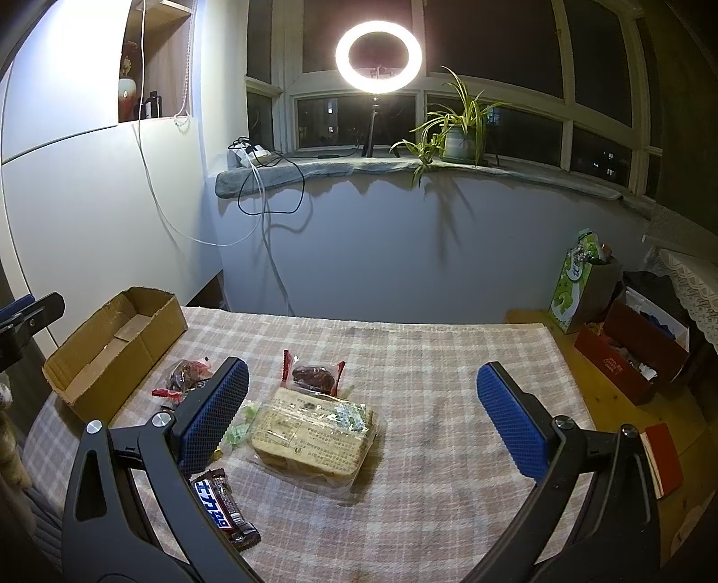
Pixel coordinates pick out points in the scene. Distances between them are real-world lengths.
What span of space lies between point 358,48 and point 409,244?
651 millimetres

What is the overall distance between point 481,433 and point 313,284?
0.693 metres

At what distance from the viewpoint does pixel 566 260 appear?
0.680 m

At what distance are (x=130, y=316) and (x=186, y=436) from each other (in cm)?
52.9

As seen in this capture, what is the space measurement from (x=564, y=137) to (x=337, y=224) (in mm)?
1466

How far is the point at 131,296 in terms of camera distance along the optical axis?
15.81 inches

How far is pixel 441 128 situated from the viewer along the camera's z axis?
2.040 feet

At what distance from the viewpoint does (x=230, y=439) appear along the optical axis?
0.776ft

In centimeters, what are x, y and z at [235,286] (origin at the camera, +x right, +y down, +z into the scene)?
(-43.7, 1.0, 90.3)

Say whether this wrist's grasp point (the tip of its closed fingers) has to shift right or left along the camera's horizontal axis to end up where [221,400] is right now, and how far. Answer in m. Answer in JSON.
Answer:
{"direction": "left", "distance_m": 0.048}

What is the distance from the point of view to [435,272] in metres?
0.790

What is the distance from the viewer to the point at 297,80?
3.743ft

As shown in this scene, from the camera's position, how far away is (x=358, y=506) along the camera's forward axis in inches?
7.13

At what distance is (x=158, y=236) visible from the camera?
55.7cm

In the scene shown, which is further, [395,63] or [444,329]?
[395,63]

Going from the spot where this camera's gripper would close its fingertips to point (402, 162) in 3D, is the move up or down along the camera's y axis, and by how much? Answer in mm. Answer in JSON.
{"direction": "up", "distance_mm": 346}

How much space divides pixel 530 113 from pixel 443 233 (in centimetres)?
114.2

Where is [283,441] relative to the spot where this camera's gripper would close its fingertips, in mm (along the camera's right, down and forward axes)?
(-71, 106, 86)

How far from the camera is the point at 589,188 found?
1.950 feet

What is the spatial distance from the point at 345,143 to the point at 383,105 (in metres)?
0.296

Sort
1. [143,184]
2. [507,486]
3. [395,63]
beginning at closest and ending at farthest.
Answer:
[507,486]
[143,184]
[395,63]

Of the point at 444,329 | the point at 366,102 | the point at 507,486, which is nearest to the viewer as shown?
the point at 507,486

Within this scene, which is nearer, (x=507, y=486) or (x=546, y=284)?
(x=507, y=486)

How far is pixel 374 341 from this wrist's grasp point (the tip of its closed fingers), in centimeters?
25.1

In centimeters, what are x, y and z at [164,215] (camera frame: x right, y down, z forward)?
(-50.6, -17.7, 56.8)

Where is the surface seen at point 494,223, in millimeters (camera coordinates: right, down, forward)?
(373, -169, 695)

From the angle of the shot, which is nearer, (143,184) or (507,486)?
(507,486)
